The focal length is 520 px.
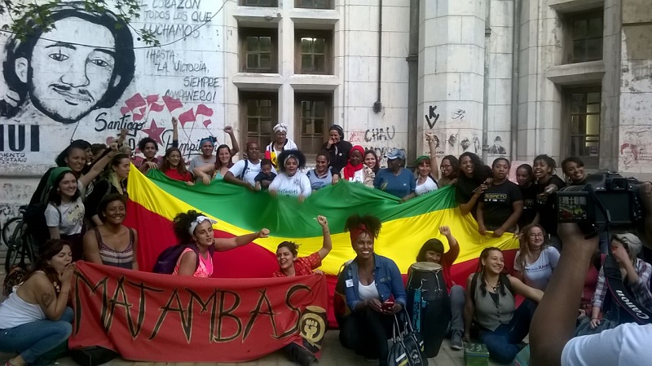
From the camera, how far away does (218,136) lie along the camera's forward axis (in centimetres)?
1126

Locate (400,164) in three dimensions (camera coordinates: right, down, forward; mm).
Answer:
(1091, -274, 7641)

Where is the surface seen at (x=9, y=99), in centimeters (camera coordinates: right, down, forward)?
(-655, -174, 1080)

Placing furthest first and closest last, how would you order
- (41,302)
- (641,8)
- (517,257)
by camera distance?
(641,8)
(517,257)
(41,302)

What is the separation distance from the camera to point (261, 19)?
454 inches

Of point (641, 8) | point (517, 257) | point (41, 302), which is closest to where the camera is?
point (41, 302)

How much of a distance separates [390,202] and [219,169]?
109 inches

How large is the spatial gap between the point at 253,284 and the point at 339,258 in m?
1.49

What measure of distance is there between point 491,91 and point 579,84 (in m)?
1.83

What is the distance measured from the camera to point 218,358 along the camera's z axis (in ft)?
16.9

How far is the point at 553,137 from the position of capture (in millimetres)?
11523

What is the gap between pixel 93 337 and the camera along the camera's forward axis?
514 centimetres

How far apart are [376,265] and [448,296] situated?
33.1 inches

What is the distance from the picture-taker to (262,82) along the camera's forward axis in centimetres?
1162

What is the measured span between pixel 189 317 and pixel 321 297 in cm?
135

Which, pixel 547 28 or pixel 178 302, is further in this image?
pixel 547 28

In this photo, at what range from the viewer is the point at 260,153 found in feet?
38.1

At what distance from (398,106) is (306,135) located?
2206 millimetres

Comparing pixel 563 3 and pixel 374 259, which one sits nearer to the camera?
pixel 374 259

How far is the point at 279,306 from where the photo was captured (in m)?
5.36

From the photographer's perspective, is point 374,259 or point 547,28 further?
point 547,28

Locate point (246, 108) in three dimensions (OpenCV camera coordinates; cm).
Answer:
(-184, -174, 1211)

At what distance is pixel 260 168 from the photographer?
311 inches
